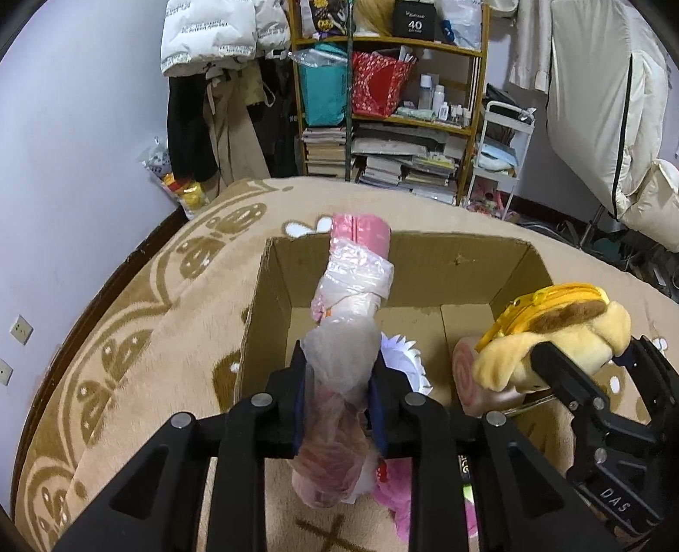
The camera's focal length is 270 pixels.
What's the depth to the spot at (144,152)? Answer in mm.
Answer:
Seen from the camera, the spot at (144,152) lies at a depth of 799 mm.
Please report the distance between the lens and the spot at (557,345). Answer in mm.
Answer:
The distance from the camera to the spot at (557,345) is 104 mm.
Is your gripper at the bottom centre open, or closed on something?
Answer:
It is closed on a pink item wrapped in clear plastic.
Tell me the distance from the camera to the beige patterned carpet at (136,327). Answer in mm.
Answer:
The depth of the beige patterned carpet at (136,327) is 291 mm.
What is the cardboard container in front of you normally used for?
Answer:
Storing or shipping things
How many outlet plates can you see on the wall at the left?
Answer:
There are two outlet plates on the left wall.
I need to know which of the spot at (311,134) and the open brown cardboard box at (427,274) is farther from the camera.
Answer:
Depth comparison of the spot at (311,134) and the open brown cardboard box at (427,274): the farther is the spot at (311,134).
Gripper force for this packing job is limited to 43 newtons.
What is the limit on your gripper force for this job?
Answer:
The gripper force limit is 43 newtons.
